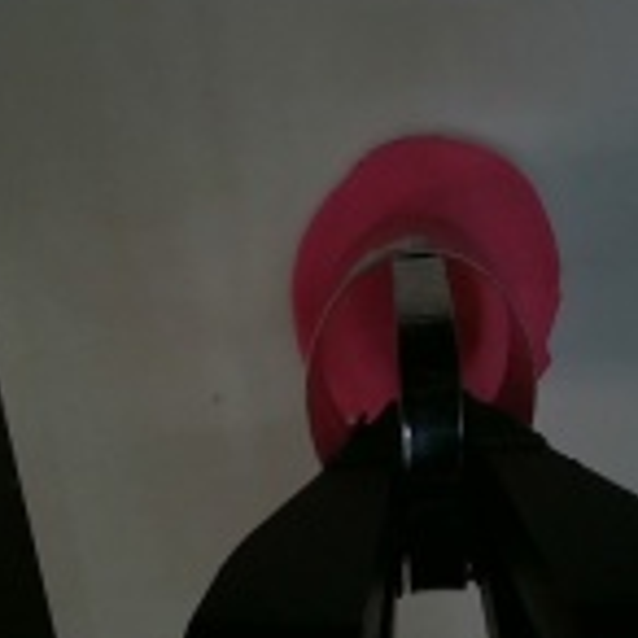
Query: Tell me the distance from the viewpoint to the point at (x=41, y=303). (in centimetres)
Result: Relative to the camera, the point at (x=41, y=303) sits at a depth of 24.0 cm.
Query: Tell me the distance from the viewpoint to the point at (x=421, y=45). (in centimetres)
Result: Relative to the camera, the point at (x=421, y=45) sits at a depth of 21.5 cm.
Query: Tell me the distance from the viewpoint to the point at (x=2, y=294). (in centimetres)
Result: Relative to the camera, the point at (x=2, y=294) sits at a depth of 24.0 cm.
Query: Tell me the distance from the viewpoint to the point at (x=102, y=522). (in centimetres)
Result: Relative to the camera, the point at (x=102, y=522) sits at a depth of 25.3 cm.
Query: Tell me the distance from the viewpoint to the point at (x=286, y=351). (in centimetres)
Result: Relative to the camera, the point at (x=286, y=351) sits at a depth of 23.7 cm.
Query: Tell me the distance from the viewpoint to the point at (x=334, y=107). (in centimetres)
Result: Relative to the camera, the point at (x=334, y=107) sits at a depth of 22.1 cm.
